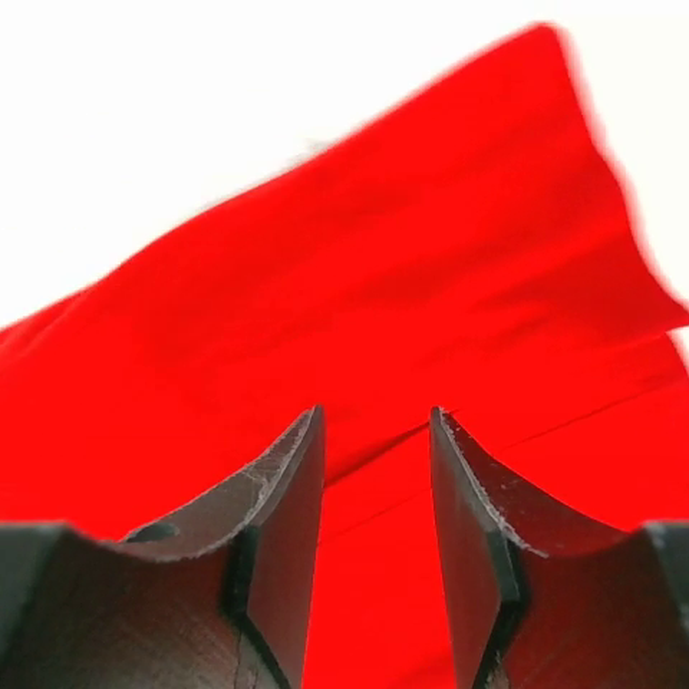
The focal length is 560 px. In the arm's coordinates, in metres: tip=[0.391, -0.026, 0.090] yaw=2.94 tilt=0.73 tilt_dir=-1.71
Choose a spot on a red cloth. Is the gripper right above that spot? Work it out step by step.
Red cloth: at (450, 261)
Spot straight below the gripper: (386, 372)
Offset right in the image: about 0.024 m
Offset up in the image: about 0.044 m
Image right, in the arm's axes = (cos(yaw), sin(yaw)) = (cos(2.94), sin(2.94)) = (-0.980, 0.200)
Image up, in the arm's axes = (-sin(yaw), cos(yaw)) = (-0.200, -0.980)
Move = offset right * image right + offset up * image up = 0.024 * (-0.980, 0.200) + 0.044 * (-0.200, -0.980) = (-0.032, -0.038) m
Target = tip + move = (0.391, -0.026) + (-0.032, -0.038) = (0.359, -0.064) m
Distance to move = sqrt((-0.032)^2 + (-0.038)^2) = 0.050 m
Lined up (within 0.02 m)? 0.050 >= 0.02, so no
